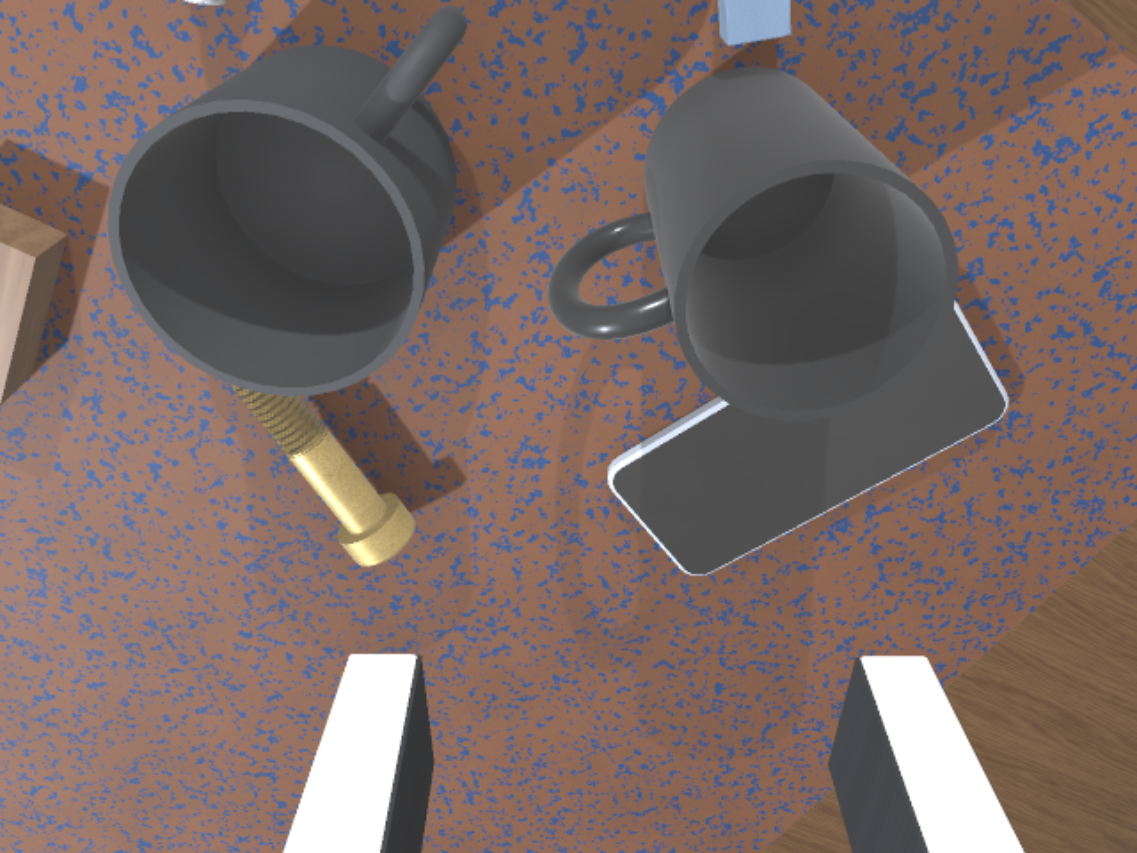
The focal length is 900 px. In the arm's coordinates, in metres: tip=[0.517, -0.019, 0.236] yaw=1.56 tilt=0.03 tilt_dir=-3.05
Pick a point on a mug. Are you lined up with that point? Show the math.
Mug: at (782, 265)
Spot straight below the gripper: (597, 200)
Gap right in the picture: about 0.066 m
Gap up in the picture: about -0.017 m
Picture right, in the arm's axes = (cos(yaw), sin(yaw)) = (cos(1.56), sin(1.56)) = (0.011, 1.000)
Picture up, in the arm's axes = (-sin(yaw), cos(yaw)) = (-1.000, 0.011)
Move = gap right * picture right + gap up * picture up = 0.066 * (0.011, 1.000) + (-0.017) * (-1.000, 0.011) = (0.018, 0.066) m
New position = tip + move = (0.517, -0.019) + (0.018, 0.066) = (0.535, 0.047) m
Distance to move = sqrt(0.018^2 + 0.066^2) = 0.068 m
Lined up (within 0.02 m)? 0.068 >= 0.02, so no
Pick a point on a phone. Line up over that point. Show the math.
Phone: at (798, 471)
Spot straight below the gripper: (597, 200)
Gap right in the picture: about 0.088 m
Gap up in the picture: about -0.115 m
Picture right, in the arm's axes = (cos(yaw), sin(yaw)) = (cos(1.56), sin(1.56)) = (0.011, 1.000)
Picture up, in the arm's axes = (-sin(yaw), cos(yaw)) = (-1.000, 0.011)
Move = gap right * picture right + gap up * picture up = 0.088 * (0.011, 1.000) + (-0.115) * (-1.000, 0.011) = (0.116, 0.087) m
New position = tip + move = (0.517, -0.019) + (0.116, 0.087) = (0.633, 0.068) m
Distance to move = sqrt(0.116^2 + 0.087^2) = 0.145 m
Lined up before the move (within 0.02 m)? 0.145 >= 0.02, so no
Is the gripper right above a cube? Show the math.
Cube: at (754, 20)
Spot straight below the gripper: (597, 200)
Gap right in the picture: about 0.047 m
Gap up in the picture: about 0.064 m
Picture right, in the arm's axes = (cos(yaw), sin(yaw)) = (cos(1.56), sin(1.56)) = (0.011, 1.000)
Picture up, in the arm's axes = (-sin(yaw), cos(yaw)) = (-1.000, 0.011)
Move = gap right * picture right + gap up * picture up = 0.047 * (0.011, 1.000) + 0.064 * (-1.000, 0.011) = (-0.063, 0.048) m
New position = tip + move = (0.517, -0.019) + (-0.063, 0.048) = (0.454, 0.029) m
Distance to move = sqrt((-0.063)^2 + 0.048^2) = 0.079 m
Lined up (within 0.02 m)? 0.079 >= 0.02, so no
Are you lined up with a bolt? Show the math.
Bolt: at (334, 478)
Spot straight below the gripper: (597, 200)
Gap right in the picture: about -0.106 m
Gap up in the picture: about -0.108 m
Picture right, in the arm's axes = (cos(yaw), sin(yaw)) = (cos(1.56), sin(1.56)) = (0.011, 1.000)
Picture up, in the arm's axes = (-sin(yaw), cos(yaw)) = (-1.000, 0.011)
Move = gap right * picture right + gap up * picture up = -0.106 * (0.011, 1.000) + (-0.108) * (-1.000, 0.011) = (0.107, -0.107) m
New position = tip + move = (0.517, -0.019) + (0.107, -0.107) = (0.624, -0.126) m
Distance to move = sqrt(0.107^2 + (-0.107)^2) = 0.151 m
Lined up (within 0.02 m)? 0.151 >= 0.02, so no
